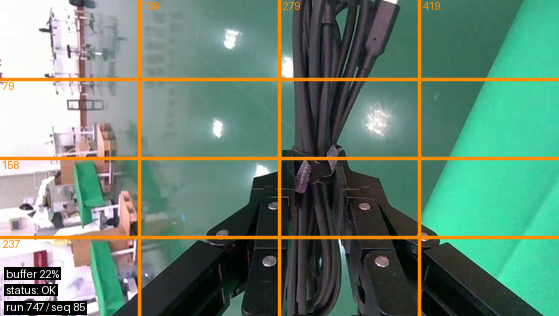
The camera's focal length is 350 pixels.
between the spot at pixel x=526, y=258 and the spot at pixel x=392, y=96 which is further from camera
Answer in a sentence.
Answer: The spot at pixel x=392, y=96 lies farther out.
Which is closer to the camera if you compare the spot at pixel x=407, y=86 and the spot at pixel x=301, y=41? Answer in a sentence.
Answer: Pretty sure it's the spot at pixel x=301, y=41.
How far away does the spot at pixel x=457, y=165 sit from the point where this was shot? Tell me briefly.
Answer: 47.1 centimetres or so.
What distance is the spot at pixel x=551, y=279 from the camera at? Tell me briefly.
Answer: Around 39.0 centimetres.
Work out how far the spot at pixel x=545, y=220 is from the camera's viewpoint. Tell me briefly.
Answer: Around 38.9 centimetres.
